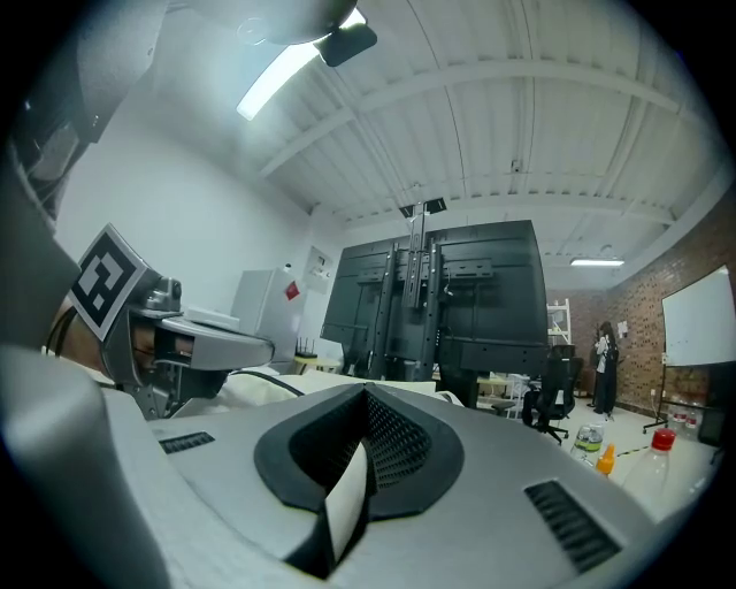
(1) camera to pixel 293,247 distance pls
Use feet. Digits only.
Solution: 8.9
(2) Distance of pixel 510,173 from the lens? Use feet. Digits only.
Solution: 5.6
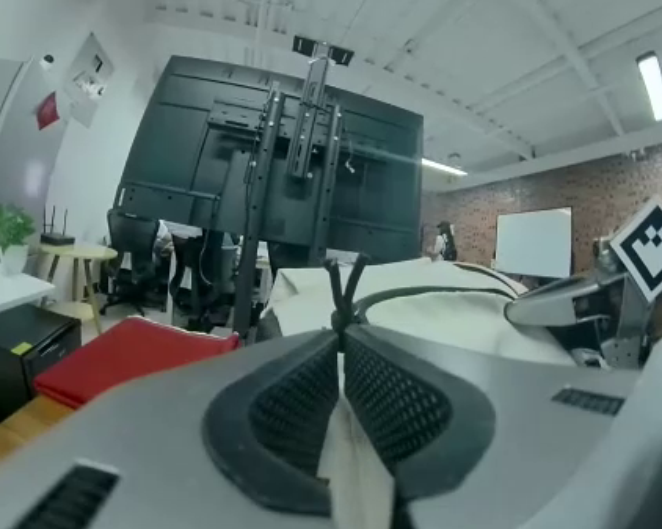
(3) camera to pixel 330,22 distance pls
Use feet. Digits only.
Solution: 5.7
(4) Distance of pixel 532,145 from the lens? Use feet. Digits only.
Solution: 11.4
